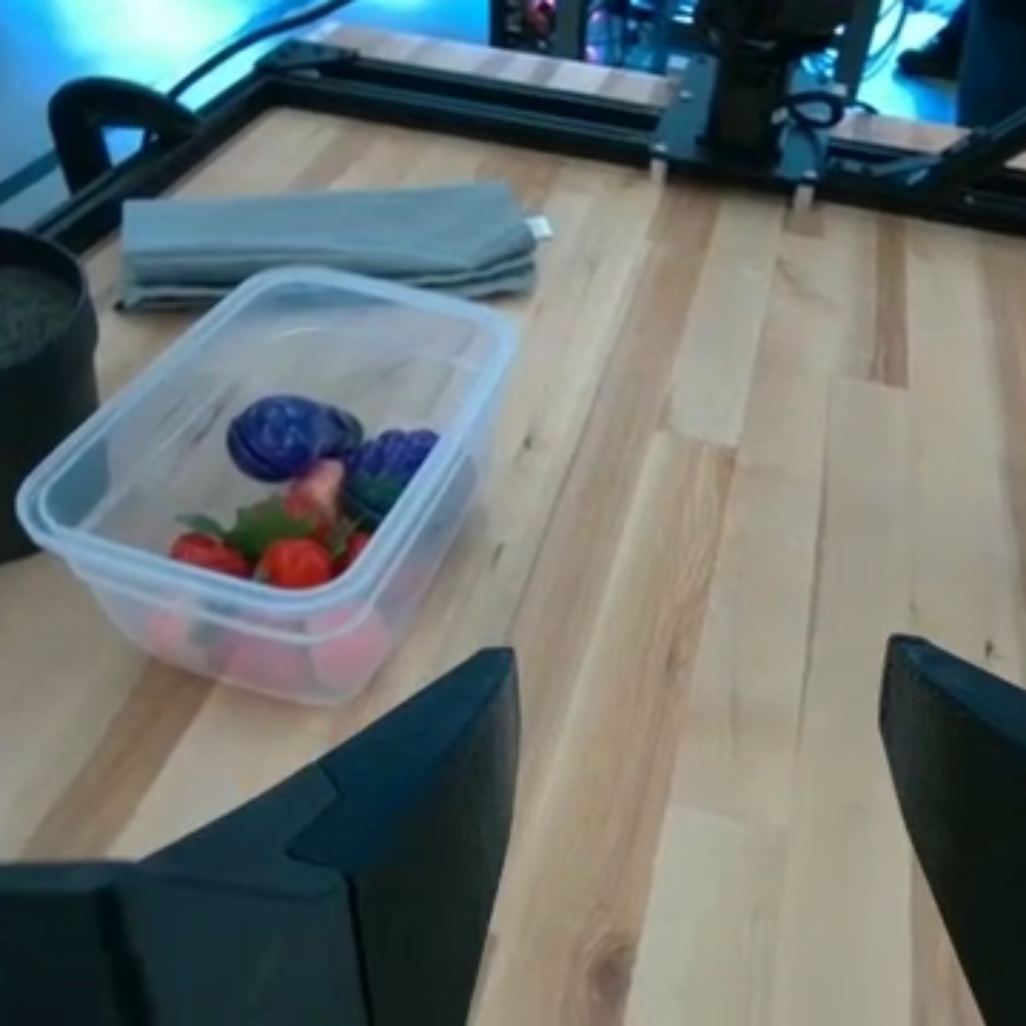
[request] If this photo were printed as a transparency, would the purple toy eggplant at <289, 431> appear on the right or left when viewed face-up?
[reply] Left
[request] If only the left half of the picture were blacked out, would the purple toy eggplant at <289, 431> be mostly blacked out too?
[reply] Yes
